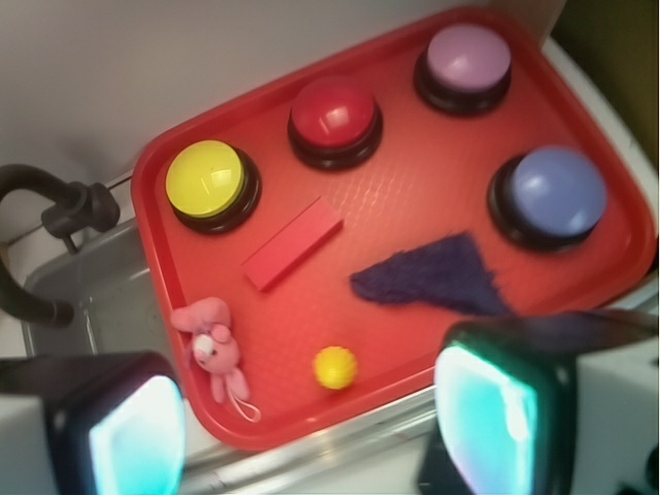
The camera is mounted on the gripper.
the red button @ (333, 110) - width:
7 cm
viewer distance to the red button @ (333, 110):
29 cm
